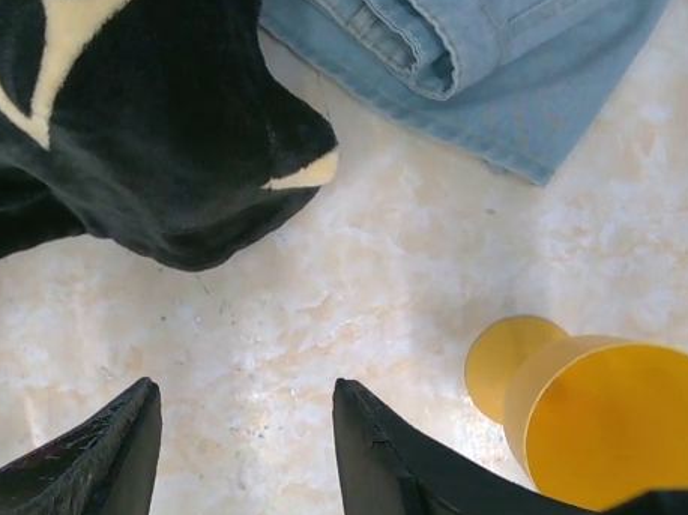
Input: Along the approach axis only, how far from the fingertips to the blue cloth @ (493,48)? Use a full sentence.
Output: The approach depth from the fingertips to the blue cloth @ (493,48) is about 264 mm.
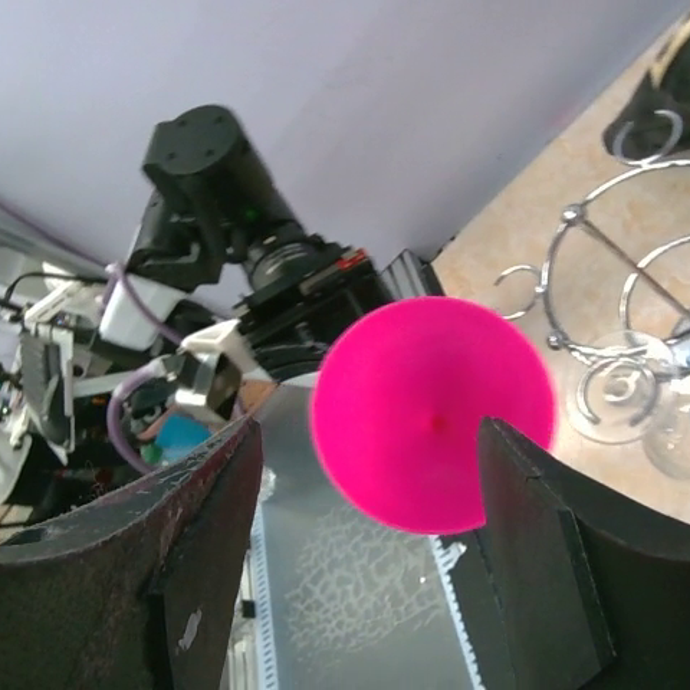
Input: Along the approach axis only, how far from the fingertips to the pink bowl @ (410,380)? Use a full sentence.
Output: The approach depth from the fingertips to the pink bowl @ (410,380) is about 40 mm.
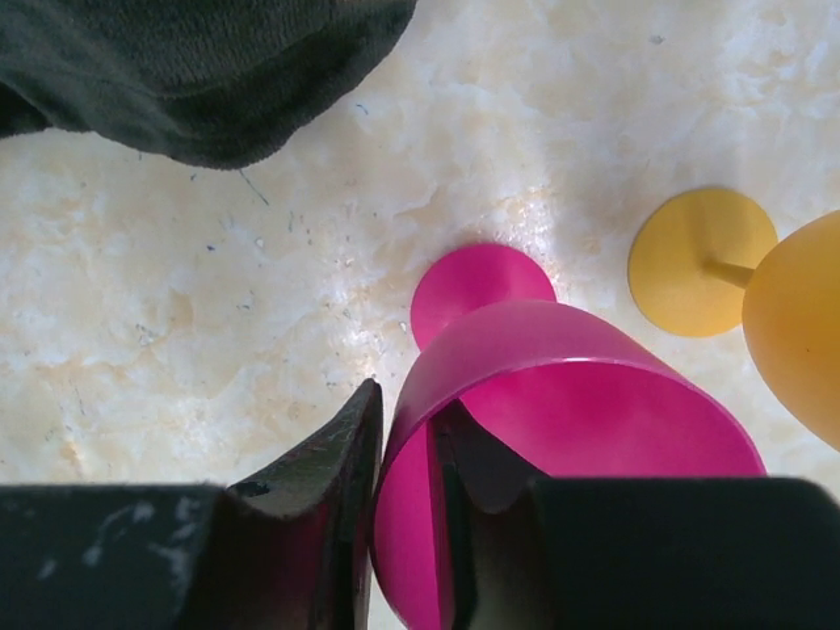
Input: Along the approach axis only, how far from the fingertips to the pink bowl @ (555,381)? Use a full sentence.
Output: The approach depth from the fingertips to the pink bowl @ (555,381) is about 20 mm.
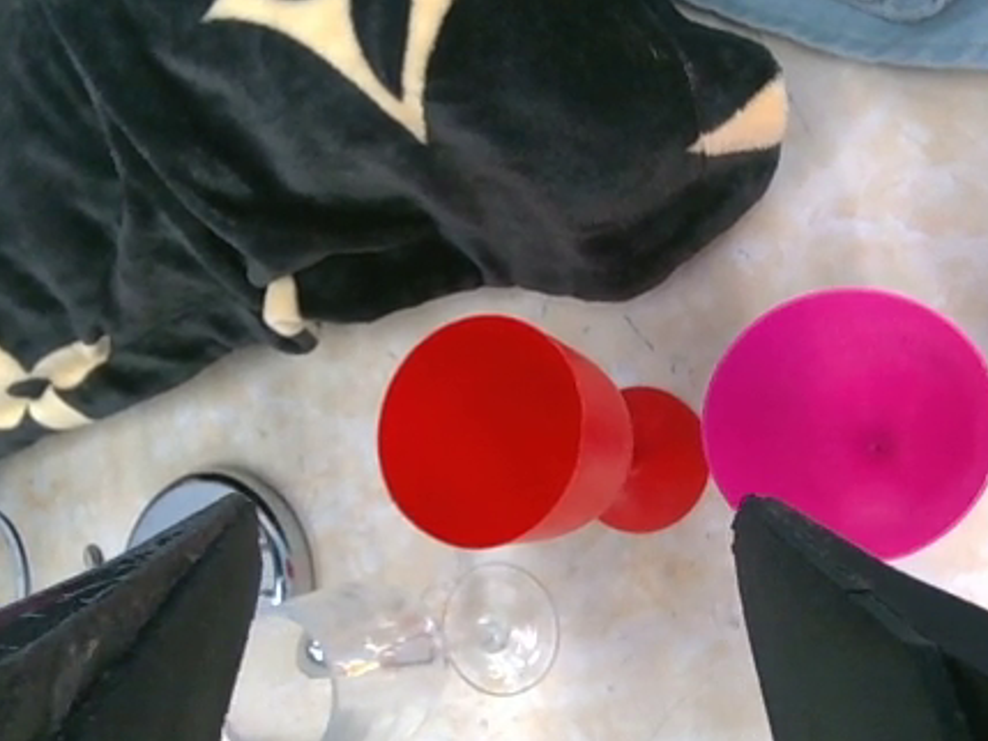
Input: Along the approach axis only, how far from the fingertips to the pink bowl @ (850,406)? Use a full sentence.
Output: The approach depth from the fingertips to the pink bowl @ (850,406) is about 90 mm.
